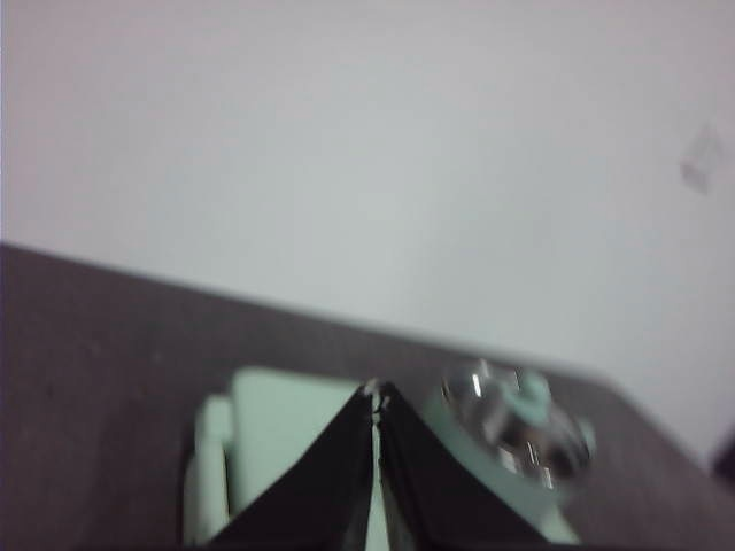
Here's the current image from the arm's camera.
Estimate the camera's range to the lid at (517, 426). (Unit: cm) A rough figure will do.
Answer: 50
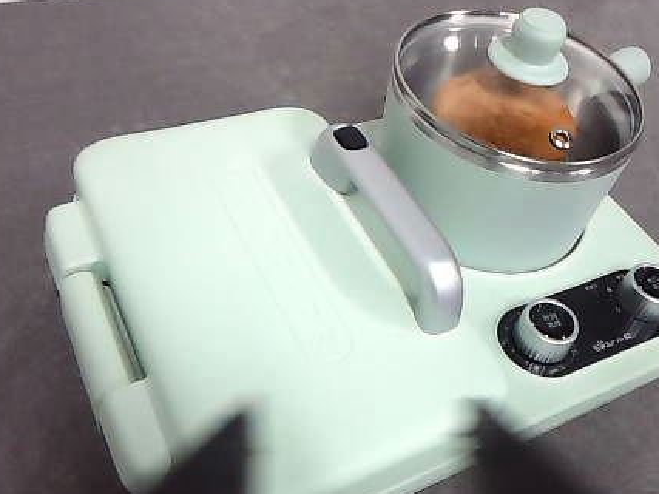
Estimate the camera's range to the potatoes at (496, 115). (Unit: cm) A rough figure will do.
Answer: 42
